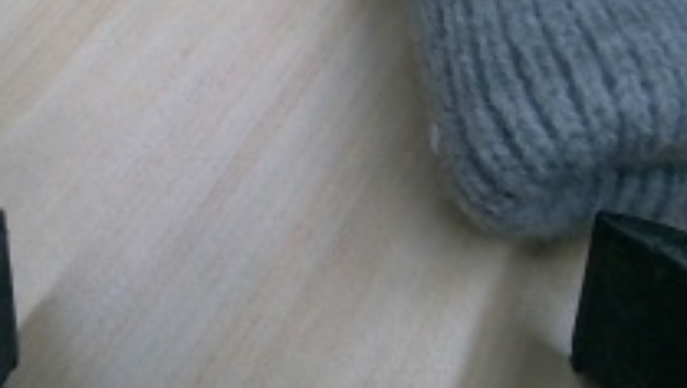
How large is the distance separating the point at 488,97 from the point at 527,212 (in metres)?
0.018

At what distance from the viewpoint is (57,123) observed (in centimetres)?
12.0

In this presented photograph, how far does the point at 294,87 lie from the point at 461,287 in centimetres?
4.6

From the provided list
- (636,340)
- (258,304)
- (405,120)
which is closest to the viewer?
(636,340)

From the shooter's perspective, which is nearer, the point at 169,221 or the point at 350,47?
the point at 169,221

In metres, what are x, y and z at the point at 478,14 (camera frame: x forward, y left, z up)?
(0.115, -0.020, 0.028)

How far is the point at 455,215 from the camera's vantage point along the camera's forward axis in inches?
4.83

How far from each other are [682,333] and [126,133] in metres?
0.087

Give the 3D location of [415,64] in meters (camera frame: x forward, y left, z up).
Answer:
(0.137, -0.013, 0.024)

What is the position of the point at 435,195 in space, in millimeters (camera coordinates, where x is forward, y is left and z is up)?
(124, -15, 0)

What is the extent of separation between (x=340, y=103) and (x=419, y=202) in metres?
0.023

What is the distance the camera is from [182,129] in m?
0.123

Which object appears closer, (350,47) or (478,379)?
(478,379)

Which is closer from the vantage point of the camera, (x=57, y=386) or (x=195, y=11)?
(x=57, y=386)

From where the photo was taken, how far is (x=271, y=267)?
0.372ft

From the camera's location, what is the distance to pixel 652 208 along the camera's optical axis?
0.391 feet

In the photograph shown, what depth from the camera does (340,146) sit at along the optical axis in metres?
0.126

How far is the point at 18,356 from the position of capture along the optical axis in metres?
0.099

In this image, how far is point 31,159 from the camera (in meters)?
0.116

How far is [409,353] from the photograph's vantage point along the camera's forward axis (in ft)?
0.362

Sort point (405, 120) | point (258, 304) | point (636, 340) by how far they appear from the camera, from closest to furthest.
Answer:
1. point (636, 340)
2. point (258, 304)
3. point (405, 120)

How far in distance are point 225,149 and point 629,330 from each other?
0.222 ft
